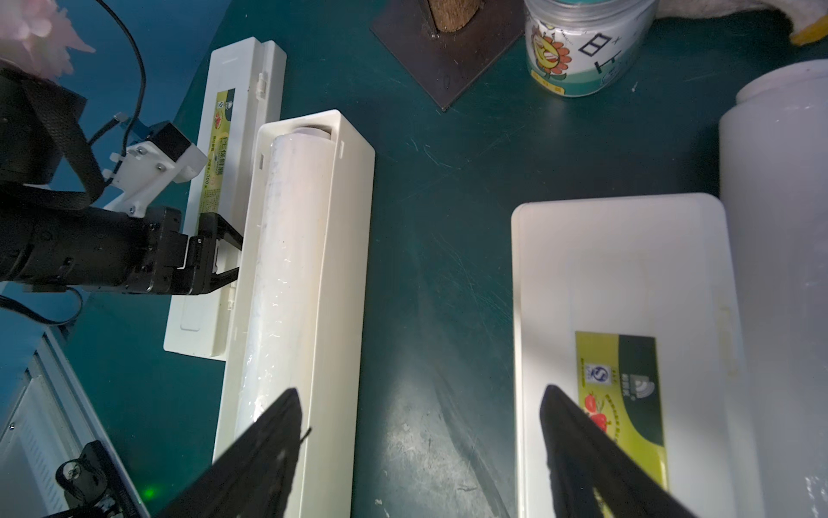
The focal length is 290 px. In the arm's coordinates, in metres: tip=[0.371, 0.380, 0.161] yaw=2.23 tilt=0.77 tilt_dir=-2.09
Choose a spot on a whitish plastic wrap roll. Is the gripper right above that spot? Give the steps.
Whitish plastic wrap roll: at (287, 269)
Going straight down, the gripper lands at: (480, 358)
Offset right in the image ≈ -0.131 m
Offset up in the image ≈ 0.061 m
Image right, in the arm's axes = (cos(yaw), sin(yaw)) = (cos(2.23), sin(2.23)) = (-0.612, 0.790)
Image up, in the arm's axes = (-sin(yaw), cos(yaw)) = (-0.790, -0.612)
Move = offset right × image right + offset up × image up = -0.131 × (-0.612, 0.790) + 0.061 × (-0.790, -0.612) = (0.032, -0.141) m
Target = tip + move = (0.371, 0.380) + (0.032, -0.141) = (0.403, 0.239) m
Length of the move = √(0.032² + (-0.141)²) = 0.145 m
Lined up (within 0.02 m)? 0.145 ≥ 0.02, so no
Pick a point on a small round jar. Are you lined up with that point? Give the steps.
Small round jar: at (582, 44)
Going straight down, the gripper lands at: (480, 358)
Offset right in the image ≈ 0.082 m
Offset up in the image ≈ 0.189 m
Image right, in the arm's axes = (cos(yaw), sin(yaw)) = (cos(2.23), sin(2.23)) = (-0.612, 0.790)
Image up, in the arm's axes = (-sin(yaw), cos(yaw)) = (-0.790, -0.612)
Move = offset right × image right + offset up × image up = 0.082 × (-0.612, 0.790) + 0.189 × (-0.790, -0.612) = (-0.199, -0.051) m
Target = tip + move = (0.371, 0.380) + (-0.199, -0.051) = (0.172, 0.329) m
Length of the move = √((-0.199)² + (-0.051)²) = 0.205 m
Lined up (within 0.02 m)? 0.205 ≥ 0.02, so no
